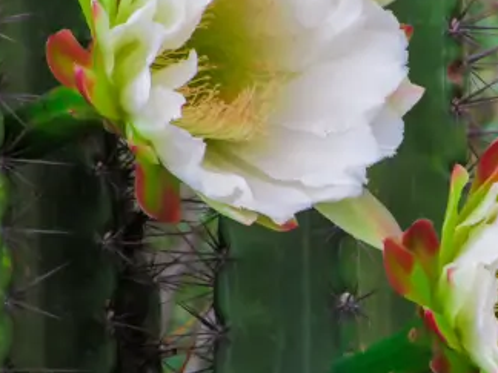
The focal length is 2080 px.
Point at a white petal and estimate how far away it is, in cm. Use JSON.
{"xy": [306, 155], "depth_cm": 87.3}
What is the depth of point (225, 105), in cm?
88.1
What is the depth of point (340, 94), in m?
0.881
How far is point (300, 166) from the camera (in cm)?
86.8
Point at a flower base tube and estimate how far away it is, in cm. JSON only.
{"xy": [49, 123], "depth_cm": 91.2}
